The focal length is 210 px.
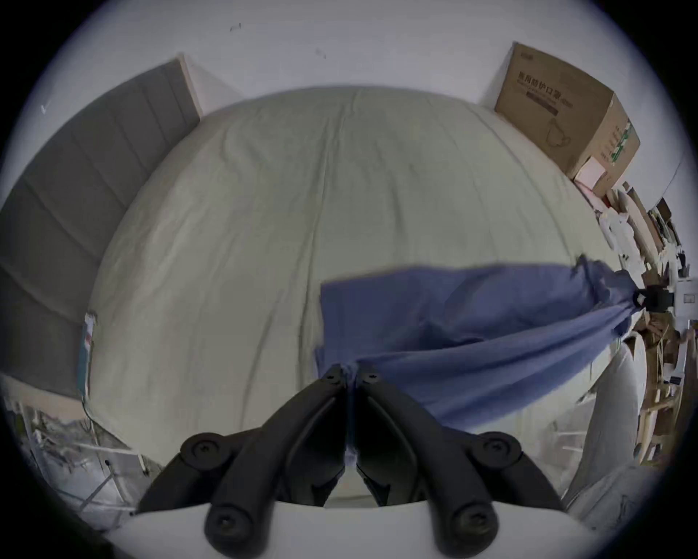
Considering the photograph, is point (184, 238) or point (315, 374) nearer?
point (315, 374)

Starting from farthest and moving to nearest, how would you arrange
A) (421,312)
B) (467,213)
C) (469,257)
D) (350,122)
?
(350,122), (467,213), (469,257), (421,312)

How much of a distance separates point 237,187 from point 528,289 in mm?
473

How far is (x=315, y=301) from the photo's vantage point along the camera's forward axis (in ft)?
0.69

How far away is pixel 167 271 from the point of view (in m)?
0.22

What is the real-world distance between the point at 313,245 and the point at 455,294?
0.17 meters

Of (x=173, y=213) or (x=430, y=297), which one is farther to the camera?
(x=173, y=213)

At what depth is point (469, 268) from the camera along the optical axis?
0.23m

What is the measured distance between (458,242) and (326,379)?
0.784ft

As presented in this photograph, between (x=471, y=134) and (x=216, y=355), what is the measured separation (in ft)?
2.39

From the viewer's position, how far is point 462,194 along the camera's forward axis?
290 mm

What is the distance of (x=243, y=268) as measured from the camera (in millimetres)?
226

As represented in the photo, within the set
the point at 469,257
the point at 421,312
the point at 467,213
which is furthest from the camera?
the point at 467,213

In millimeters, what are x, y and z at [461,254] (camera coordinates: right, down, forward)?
(144, -34, 238)

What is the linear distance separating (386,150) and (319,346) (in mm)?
357

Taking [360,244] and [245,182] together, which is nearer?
[360,244]

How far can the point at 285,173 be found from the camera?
1.002ft

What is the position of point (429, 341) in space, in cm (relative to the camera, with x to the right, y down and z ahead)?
(8.0, 6.0, 19.0)

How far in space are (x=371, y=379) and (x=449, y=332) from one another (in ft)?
0.46

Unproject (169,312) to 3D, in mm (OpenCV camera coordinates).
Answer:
(-230, 40, 198)

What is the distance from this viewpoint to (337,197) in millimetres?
276

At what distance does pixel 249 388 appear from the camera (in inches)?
6.58

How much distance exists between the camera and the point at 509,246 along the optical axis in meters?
0.25
